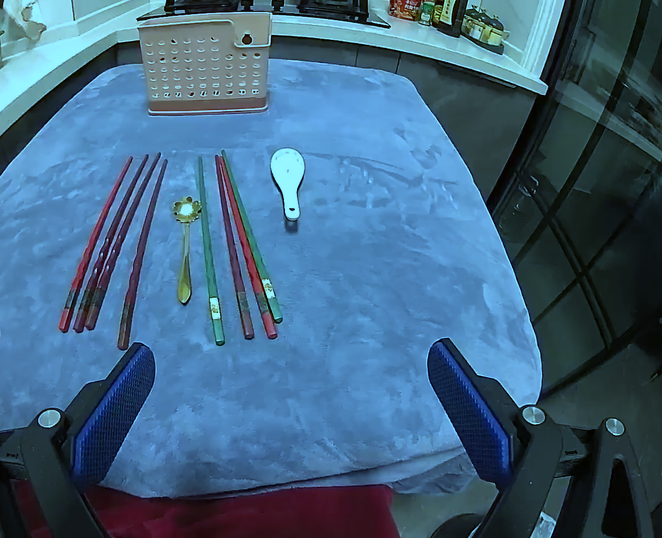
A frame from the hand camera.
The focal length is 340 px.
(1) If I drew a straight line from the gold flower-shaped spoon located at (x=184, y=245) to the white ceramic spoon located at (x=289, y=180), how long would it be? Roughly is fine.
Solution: 0.13 m
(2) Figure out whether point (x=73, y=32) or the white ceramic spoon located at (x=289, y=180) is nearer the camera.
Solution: The white ceramic spoon located at (x=289, y=180)
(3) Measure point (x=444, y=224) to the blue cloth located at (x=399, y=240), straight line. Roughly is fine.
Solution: 0.07 m
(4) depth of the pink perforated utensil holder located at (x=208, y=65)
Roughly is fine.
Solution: 0.38 m
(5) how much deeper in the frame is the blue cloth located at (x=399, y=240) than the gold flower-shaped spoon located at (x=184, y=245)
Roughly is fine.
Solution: 0.05 m
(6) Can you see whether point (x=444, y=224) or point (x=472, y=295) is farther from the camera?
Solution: Point (x=444, y=224)
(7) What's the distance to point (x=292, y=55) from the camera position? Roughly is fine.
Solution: 0.77 m
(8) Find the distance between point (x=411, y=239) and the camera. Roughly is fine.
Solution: 0.34 m
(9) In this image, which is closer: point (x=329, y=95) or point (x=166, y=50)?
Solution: Point (x=166, y=50)
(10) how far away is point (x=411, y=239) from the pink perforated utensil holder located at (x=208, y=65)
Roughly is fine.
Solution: 0.35 m
